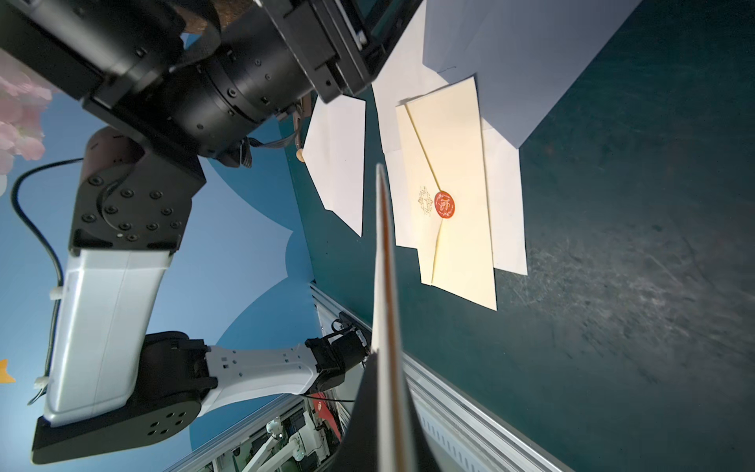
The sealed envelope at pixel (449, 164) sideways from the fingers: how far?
Right 0.073 m
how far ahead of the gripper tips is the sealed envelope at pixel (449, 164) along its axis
0.215 m
